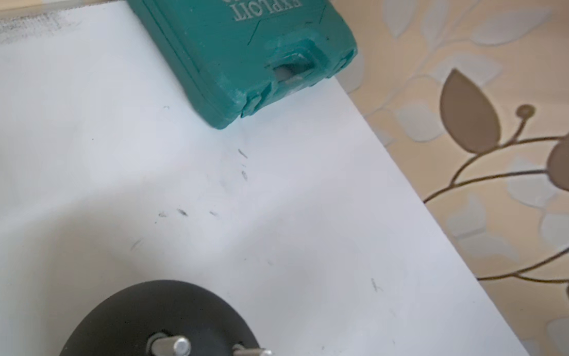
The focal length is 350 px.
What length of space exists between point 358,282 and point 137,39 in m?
0.33

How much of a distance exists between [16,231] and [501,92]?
1.810 ft

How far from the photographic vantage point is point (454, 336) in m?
0.45

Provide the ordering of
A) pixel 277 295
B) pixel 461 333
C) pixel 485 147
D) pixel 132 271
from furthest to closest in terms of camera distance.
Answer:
pixel 485 147, pixel 461 333, pixel 277 295, pixel 132 271

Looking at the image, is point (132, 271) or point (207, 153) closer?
point (132, 271)

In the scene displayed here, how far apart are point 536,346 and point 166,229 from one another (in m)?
0.59

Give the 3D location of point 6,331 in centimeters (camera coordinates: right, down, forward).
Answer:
(-17.4, 9.1, 17.9)

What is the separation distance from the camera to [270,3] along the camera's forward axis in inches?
15.79

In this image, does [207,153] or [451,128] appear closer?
[207,153]

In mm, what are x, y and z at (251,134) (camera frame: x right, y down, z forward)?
(-39, -44, 380)

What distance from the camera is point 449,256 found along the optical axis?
1.683ft

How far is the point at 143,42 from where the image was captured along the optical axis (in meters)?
0.34

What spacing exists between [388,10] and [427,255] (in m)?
0.31

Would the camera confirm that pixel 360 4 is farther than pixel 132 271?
Yes

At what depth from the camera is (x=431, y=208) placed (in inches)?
23.73

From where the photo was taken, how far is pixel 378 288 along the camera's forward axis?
405 mm

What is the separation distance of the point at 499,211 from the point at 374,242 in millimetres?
225

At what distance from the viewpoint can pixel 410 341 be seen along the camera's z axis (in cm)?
40.1

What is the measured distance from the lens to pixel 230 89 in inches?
12.40

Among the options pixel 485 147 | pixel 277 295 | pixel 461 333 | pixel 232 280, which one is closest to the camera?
pixel 232 280

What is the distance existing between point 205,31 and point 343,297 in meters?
0.28

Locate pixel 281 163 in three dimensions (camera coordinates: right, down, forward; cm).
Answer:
(-0.8, -1.4, 39.1)

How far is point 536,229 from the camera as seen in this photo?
21.28 inches
